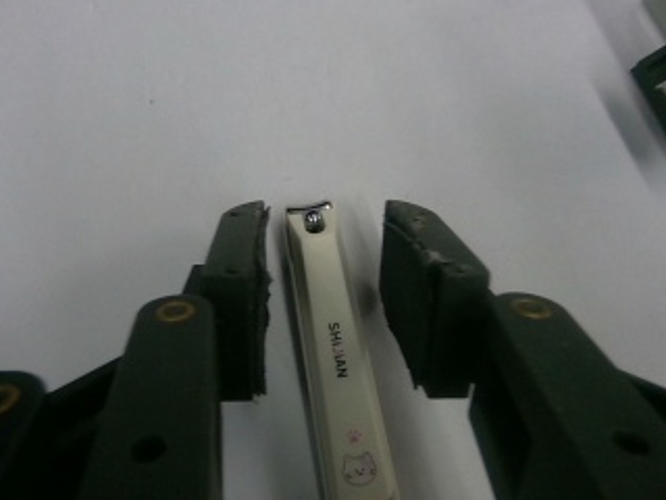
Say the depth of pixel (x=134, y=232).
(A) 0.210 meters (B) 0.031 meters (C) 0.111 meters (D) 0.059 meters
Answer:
C
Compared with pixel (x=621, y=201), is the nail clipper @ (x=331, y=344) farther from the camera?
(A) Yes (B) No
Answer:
B
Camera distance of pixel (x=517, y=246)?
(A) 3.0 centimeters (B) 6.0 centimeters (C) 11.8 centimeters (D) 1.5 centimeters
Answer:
C
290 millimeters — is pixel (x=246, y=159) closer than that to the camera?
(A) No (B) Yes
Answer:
B
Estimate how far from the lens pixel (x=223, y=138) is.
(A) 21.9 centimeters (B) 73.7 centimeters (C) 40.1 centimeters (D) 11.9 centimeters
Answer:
D
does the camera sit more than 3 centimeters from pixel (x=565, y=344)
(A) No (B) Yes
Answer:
B
